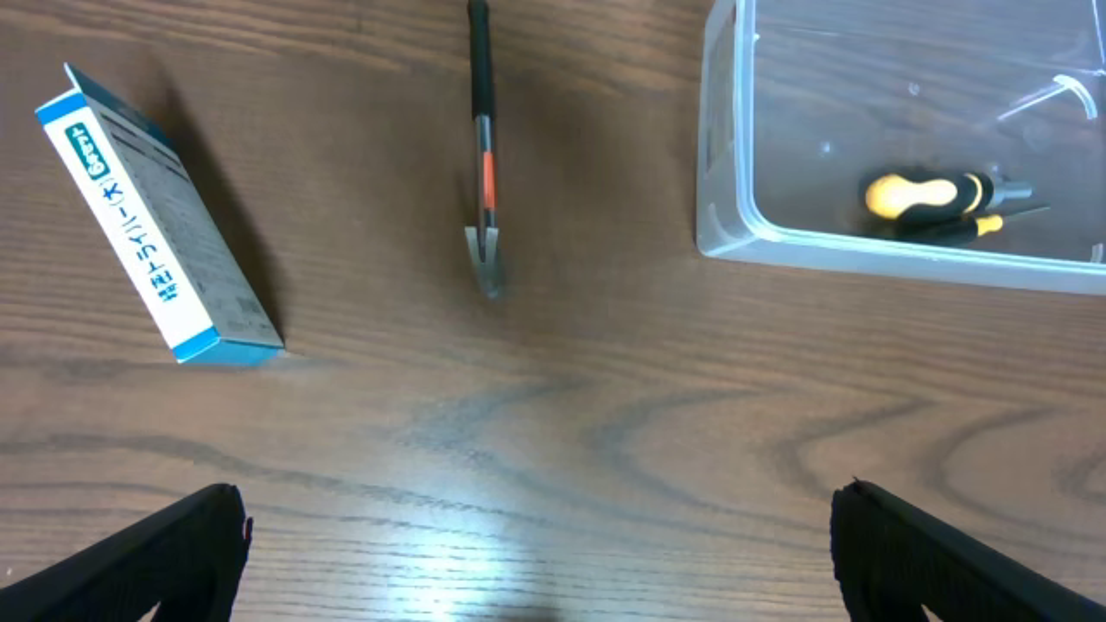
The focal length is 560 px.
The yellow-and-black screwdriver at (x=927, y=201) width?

approx. 28 millimetres

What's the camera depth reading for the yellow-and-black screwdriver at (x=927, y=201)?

approx. 347 millimetres

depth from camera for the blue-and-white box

approx. 249 millimetres

